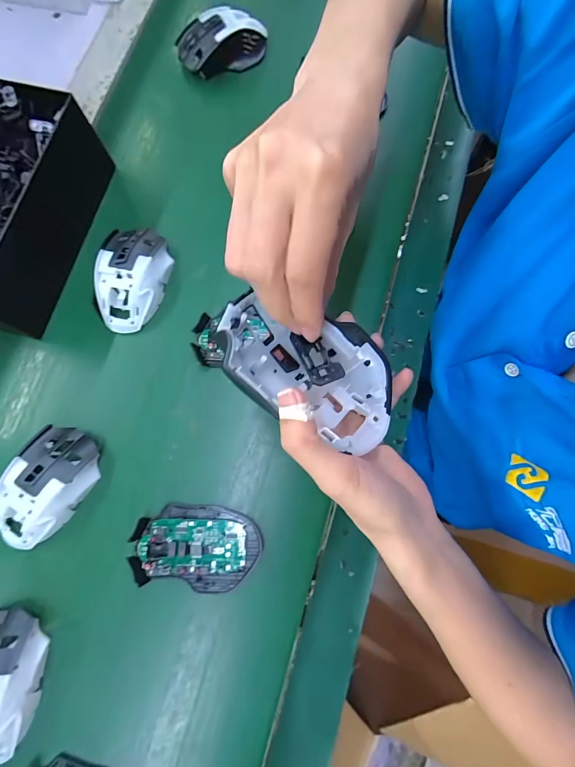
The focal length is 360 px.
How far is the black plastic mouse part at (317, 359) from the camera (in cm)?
20.4
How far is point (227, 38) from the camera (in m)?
0.424
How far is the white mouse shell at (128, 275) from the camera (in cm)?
37.8
